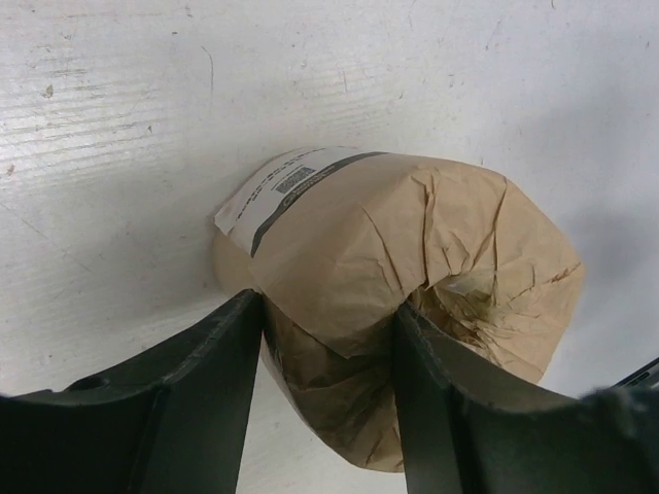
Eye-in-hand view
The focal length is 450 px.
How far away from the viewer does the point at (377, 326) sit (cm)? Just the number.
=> 12.2
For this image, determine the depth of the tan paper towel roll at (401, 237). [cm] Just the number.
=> 11.9
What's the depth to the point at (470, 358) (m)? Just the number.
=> 0.089
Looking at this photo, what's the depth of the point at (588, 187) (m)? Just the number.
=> 0.331
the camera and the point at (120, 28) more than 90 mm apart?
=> yes
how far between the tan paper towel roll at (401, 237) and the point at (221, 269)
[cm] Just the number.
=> 11.0
